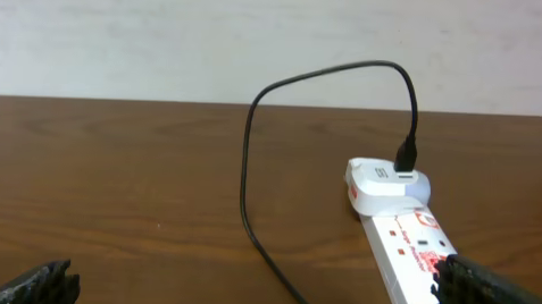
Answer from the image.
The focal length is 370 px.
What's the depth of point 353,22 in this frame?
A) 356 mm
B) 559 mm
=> B
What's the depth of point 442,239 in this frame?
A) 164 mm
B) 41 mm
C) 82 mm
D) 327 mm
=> D
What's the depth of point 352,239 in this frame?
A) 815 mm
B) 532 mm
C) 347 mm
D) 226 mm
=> C
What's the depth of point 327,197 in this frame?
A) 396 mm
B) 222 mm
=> A
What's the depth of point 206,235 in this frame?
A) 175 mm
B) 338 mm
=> B
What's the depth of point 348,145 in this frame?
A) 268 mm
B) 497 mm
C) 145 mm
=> B
